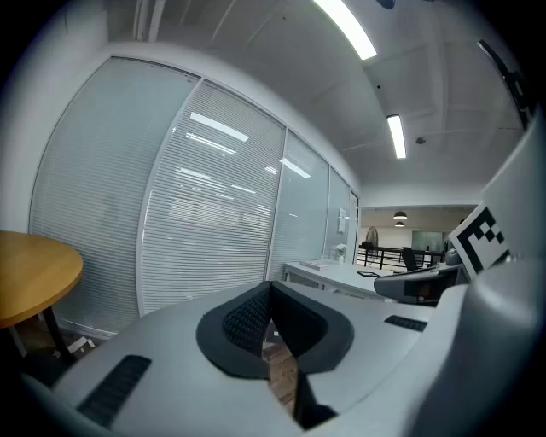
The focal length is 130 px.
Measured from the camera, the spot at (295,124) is 1.51m away.
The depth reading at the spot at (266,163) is 1.23m.
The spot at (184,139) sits 0.77m from the camera.
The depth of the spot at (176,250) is 0.77m.
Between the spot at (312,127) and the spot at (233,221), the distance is 1.96m.
